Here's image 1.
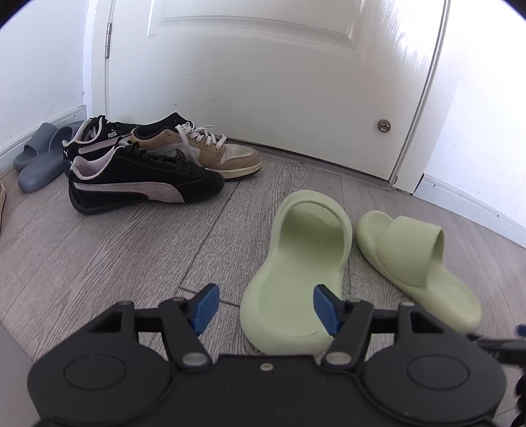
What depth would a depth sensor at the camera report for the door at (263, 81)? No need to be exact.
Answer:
0.46 m.
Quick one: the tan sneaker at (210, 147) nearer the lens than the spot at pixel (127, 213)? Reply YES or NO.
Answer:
NO.
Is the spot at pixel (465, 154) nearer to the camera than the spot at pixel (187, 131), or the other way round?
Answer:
The spot at pixel (187, 131).
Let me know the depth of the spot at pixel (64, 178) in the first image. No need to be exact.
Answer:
0.36 m.
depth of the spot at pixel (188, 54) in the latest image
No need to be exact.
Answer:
0.43 m.
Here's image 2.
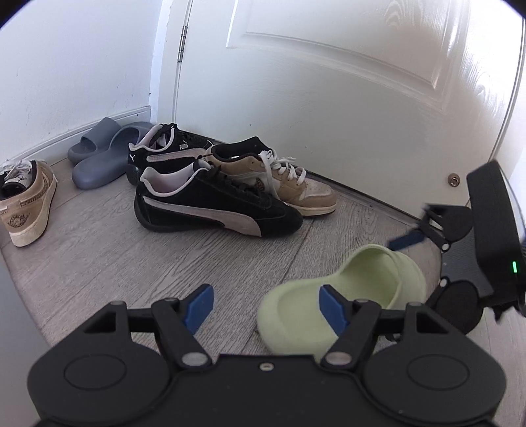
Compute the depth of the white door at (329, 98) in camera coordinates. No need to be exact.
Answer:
0.45 m.
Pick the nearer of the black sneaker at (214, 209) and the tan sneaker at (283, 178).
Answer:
The black sneaker.
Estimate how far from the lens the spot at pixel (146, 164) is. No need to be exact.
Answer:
0.38 m.
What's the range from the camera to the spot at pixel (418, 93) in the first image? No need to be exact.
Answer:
0.39 m.
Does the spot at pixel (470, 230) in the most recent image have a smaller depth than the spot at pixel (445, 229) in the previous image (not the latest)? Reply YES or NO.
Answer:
YES.
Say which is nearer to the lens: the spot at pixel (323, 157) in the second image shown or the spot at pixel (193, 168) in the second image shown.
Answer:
The spot at pixel (193, 168) in the second image shown.
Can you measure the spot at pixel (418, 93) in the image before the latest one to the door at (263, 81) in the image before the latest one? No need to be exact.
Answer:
0.33 m.
